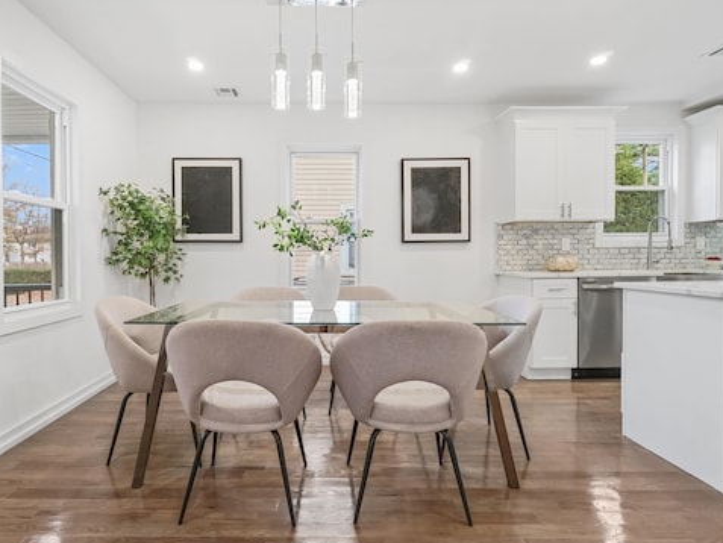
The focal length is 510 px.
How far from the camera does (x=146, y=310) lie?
2963mm

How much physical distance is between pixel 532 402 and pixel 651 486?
1.36 m

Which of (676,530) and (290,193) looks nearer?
(676,530)

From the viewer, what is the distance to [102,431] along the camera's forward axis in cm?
301

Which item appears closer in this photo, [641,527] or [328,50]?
[641,527]

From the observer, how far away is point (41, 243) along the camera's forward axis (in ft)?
10.8

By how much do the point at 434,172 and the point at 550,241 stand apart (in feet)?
4.32

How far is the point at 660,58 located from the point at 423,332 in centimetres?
341

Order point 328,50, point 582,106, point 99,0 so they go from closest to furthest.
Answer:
point 99,0 < point 328,50 < point 582,106

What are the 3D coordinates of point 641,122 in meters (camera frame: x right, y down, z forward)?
(2.69, -1.44, 5.14)

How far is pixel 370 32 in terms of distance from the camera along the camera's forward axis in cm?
335

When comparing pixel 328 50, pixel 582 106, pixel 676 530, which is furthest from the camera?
pixel 582 106

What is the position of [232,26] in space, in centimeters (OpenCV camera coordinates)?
(-82, -155, 319)

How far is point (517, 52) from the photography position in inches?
149

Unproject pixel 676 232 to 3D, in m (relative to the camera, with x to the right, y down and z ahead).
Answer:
(3.03, -0.37, 5.18)

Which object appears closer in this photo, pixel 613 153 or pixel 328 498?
pixel 328 498

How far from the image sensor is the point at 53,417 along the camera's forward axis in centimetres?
316

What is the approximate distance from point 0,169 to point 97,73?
155 centimetres

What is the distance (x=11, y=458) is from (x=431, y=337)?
7.59 feet

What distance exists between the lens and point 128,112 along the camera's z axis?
450 centimetres

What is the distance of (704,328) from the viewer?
251cm

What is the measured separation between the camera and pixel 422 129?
16.2ft

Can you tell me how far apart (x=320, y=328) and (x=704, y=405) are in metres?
1.84
